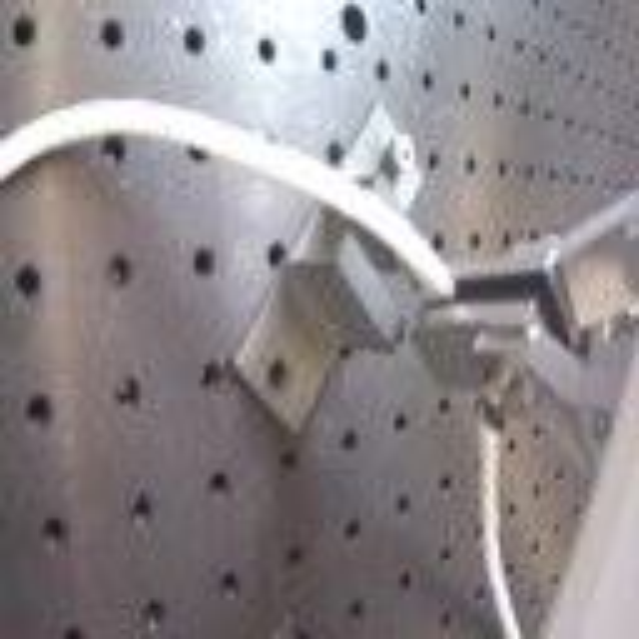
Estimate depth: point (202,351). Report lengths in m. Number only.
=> 0.151
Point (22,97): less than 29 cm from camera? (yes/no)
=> yes
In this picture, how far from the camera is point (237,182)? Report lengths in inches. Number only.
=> 6.2
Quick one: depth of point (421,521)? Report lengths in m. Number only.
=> 0.209
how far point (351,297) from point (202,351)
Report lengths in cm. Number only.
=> 4.5
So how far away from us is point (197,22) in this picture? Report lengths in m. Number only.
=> 0.146
